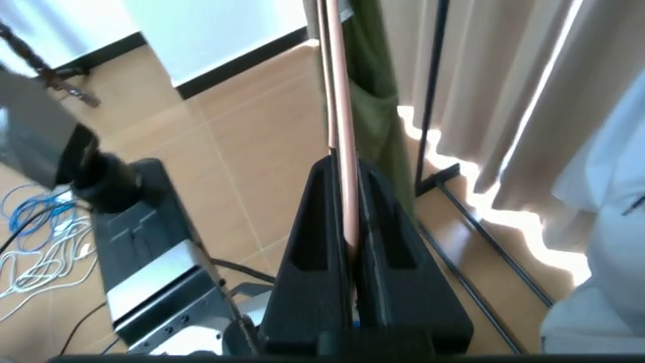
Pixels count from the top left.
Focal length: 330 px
Operator: Pixel (505, 69) — depth? I need it in mm.
Robot: Roughly 845 millimeters
Operator: camera to pixel (34, 325) distance pls
I need it in mm.
Robot: Roughly 1284 millimeters
Operator: Which is closer to where the photo was taken from, pixel (44, 53) or pixel (452, 187)?
Robot: Pixel (452, 187)
Operator: Depth reading at pixel (469, 205)? I need it in mm.
Robot: Roughly 1136 millimeters
Operator: Quick one: depth of pixel (629, 308)? I need it in mm.
Robot: Roughly 445 millimeters
Operator: From where this photo was taken, how far away is pixel (53, 115)? I need it in mm.
Robot: Roughly 412 millimeters
Operator: How long would a straight line from pixel (505, 69) to pixel (44, 53) be? I need it in mm.
Robot: Roughly 2707 millimeters
